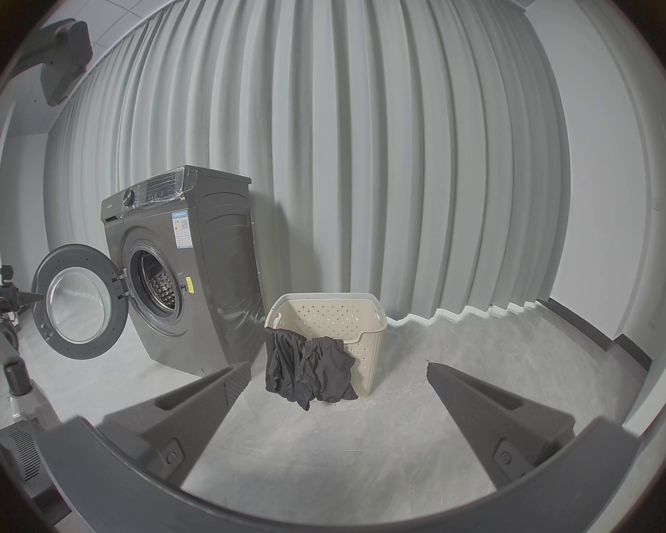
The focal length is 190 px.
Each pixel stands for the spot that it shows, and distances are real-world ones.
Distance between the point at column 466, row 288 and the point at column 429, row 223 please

50.9 centimeters

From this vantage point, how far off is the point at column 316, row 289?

117.8 centimeters

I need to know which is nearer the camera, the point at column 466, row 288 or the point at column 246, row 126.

the point at column 246, row 126

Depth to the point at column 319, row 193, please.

98.4 centimeters

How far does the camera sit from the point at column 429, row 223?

98.5 centimeters

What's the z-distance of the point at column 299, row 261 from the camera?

106.6 centimeters

